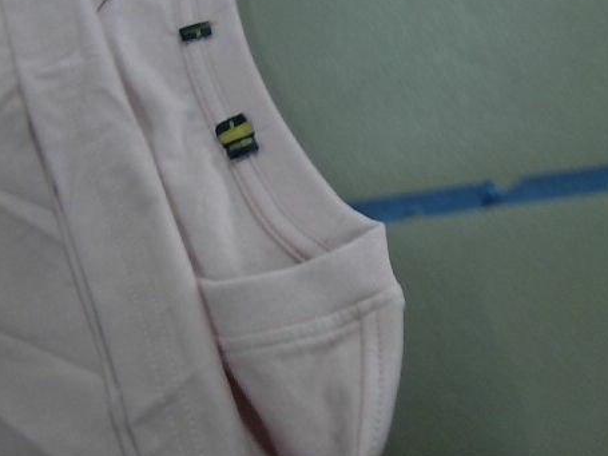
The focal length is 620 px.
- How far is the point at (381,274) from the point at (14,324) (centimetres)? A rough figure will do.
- 12 cm.
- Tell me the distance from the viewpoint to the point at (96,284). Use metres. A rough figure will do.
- 0.20 m.
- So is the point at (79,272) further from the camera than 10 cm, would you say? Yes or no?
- Yes.
